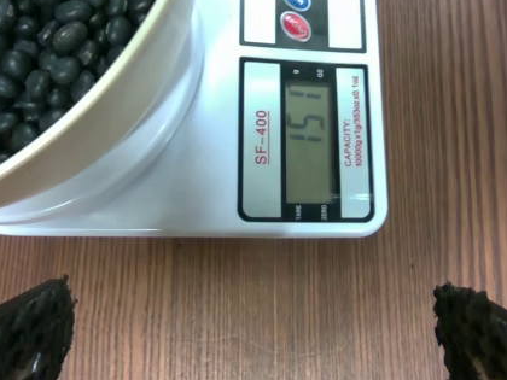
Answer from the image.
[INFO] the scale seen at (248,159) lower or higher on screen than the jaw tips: higher
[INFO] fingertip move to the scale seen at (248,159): left: 0.6 cm / up: 0.5 cm / forward: 7.0 cm
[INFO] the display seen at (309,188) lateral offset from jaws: right: 1.9 cm
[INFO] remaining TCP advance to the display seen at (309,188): 6.7 cm
